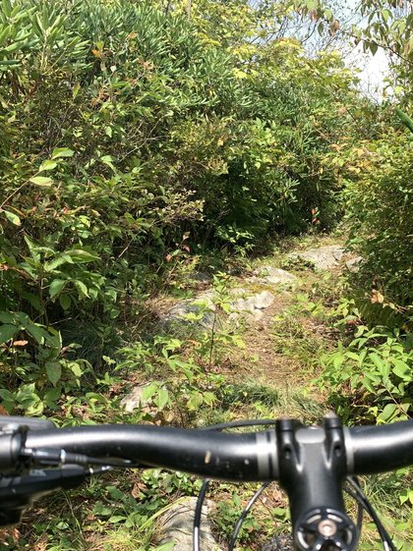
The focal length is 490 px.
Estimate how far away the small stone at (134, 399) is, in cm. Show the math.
Opposite edges: (123, 410), (151, 384)
True size ≈ 26.3 cm
Size in the image = √((151 − 123)² + (410 − 384)²) = 38 px
Distance = focal length × true size ÷ size in the image = 490 × 26.3 ÷ 38 = 339.1 cm
